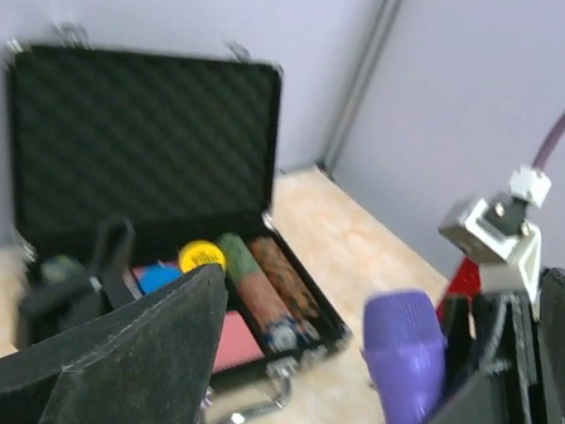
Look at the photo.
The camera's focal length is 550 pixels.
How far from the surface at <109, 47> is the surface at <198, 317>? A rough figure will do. The distance is about 52 cm.
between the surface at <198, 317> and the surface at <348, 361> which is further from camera The surface at <348, 361> is farther.
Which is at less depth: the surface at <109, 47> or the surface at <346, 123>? Should be the surface at <109, 47>.
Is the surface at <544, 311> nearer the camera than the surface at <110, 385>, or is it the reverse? The surface at <110, 385> is closest.
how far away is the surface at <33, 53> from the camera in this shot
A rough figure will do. The camera is 56 cm from the surface at <33, 53>.
